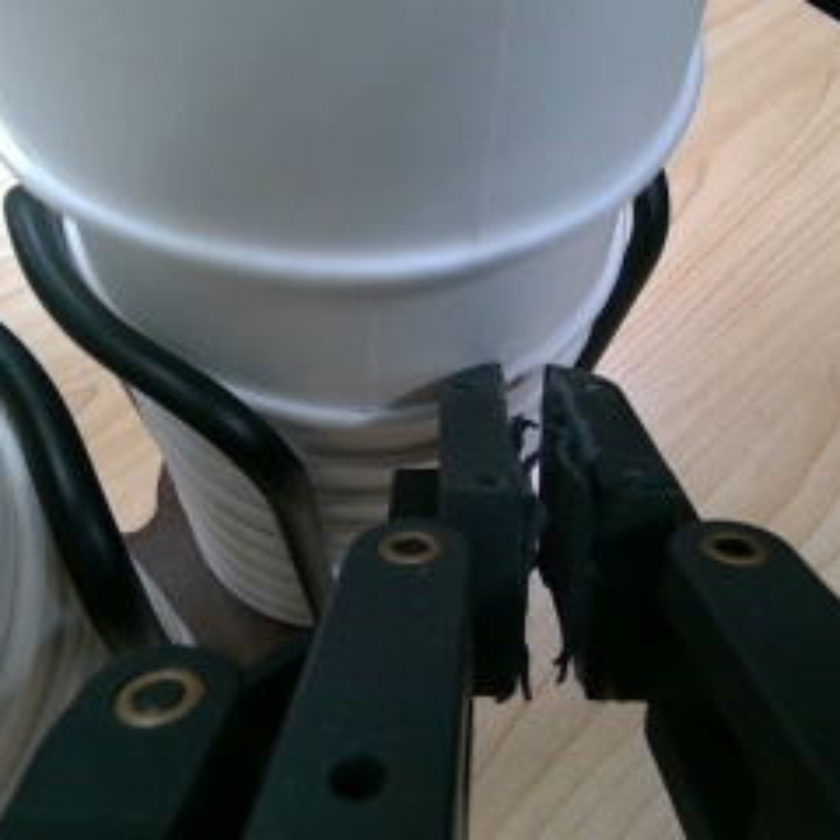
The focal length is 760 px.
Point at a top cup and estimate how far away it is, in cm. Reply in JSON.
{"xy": [341, 131], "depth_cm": 7.0}
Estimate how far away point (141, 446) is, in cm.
23.0
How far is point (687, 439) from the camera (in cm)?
25.4
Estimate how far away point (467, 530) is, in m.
0.080
